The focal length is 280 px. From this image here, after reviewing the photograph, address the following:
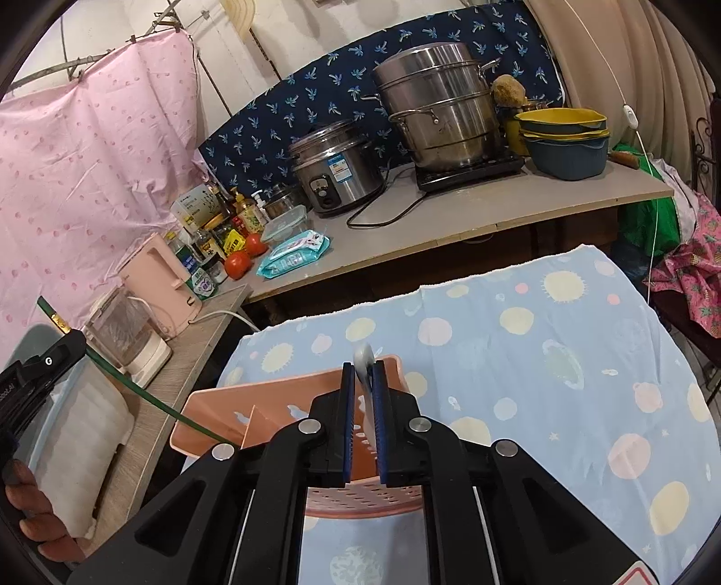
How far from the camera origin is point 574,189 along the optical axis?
1.396 feet

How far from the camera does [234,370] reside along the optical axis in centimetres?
45.8

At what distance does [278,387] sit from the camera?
188 mm

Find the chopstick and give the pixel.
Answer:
(135,387)

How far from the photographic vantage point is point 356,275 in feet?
2.16

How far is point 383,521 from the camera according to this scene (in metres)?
0.20

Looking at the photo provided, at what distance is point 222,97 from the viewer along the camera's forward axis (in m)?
0.88

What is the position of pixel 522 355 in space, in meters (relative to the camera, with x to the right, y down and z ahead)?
(0.179, 0.058, 0.270)

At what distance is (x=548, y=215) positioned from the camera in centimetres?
41.4

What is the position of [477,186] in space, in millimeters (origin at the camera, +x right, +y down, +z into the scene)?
(278, -282, 593)

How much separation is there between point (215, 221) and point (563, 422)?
1.19 meters

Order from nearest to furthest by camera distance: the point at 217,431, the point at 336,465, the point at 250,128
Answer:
the point at 336,465, the point at 217,431, the point at 250,128

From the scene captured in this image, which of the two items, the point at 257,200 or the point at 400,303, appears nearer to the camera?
the point at 400,303

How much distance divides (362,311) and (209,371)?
339 millimetres

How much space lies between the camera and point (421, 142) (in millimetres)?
597

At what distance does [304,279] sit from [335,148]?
0.40 metres

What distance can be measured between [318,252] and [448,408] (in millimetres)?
469

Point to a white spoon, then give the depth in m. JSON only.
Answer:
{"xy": [364, 360], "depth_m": 0.116}

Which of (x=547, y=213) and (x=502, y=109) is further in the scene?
(x=502, y=109)
